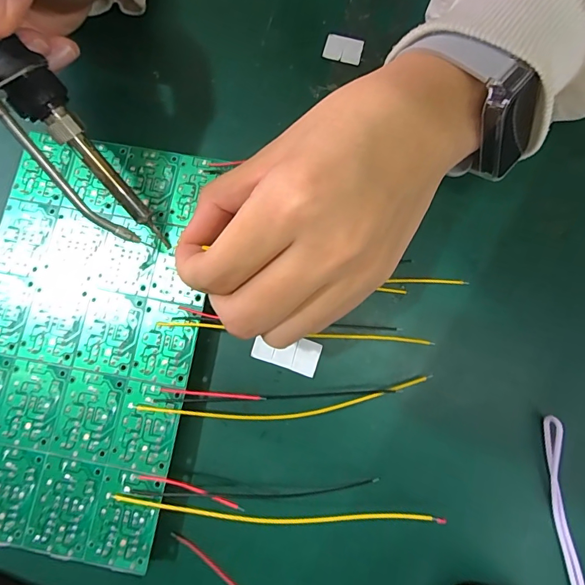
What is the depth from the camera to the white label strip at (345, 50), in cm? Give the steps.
Edges: (324, 45), (362, 54)
Physical size across the view ≈ 2.1 cm
Size in pixels = √((362 - 324)² + (54 - 45)²) = 39 px
Focal length ≈ 410 px
Distance = focal length · physical size / size in pixels = 410 · 2.1 / 39 = 22.1 cm
